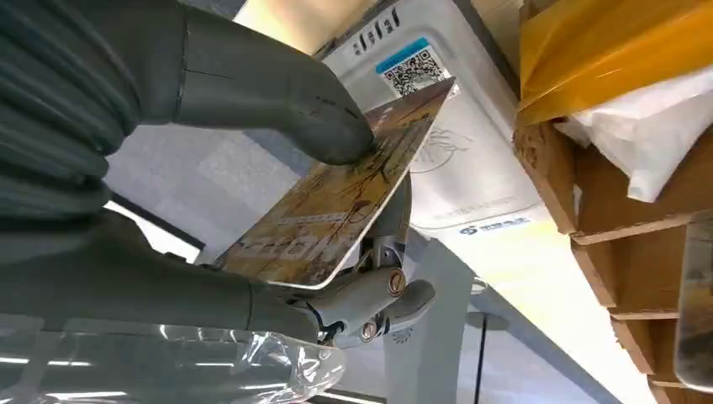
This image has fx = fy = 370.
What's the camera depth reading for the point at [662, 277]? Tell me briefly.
Approximately 104 millimetres.
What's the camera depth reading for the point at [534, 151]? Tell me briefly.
Approximately 100 millimetres.
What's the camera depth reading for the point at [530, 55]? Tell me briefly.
Approximately 116 millimetres.
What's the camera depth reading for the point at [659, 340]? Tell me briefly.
Approximately 114 millimetres.
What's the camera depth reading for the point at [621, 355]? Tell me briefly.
Approximately 350 millimetres.
